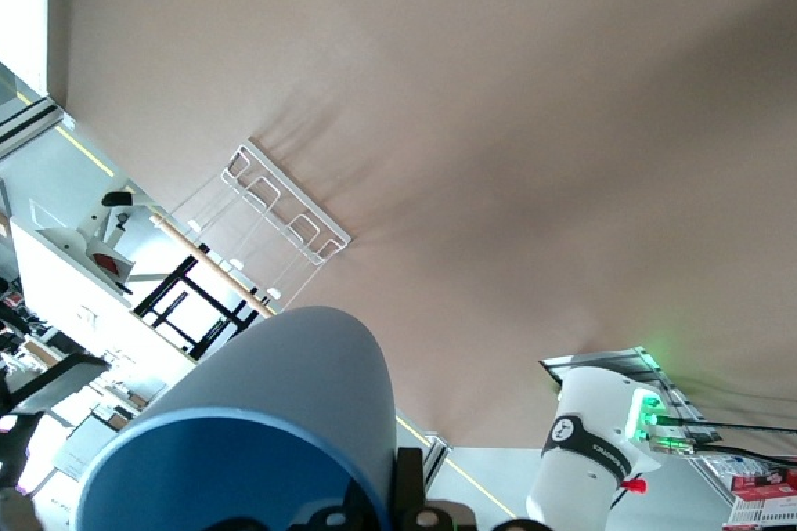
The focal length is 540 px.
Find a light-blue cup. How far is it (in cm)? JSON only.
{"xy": [281, 419], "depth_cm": 11.5}
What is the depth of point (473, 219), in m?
0.709
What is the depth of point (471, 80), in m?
0.558
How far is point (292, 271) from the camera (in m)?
1.020
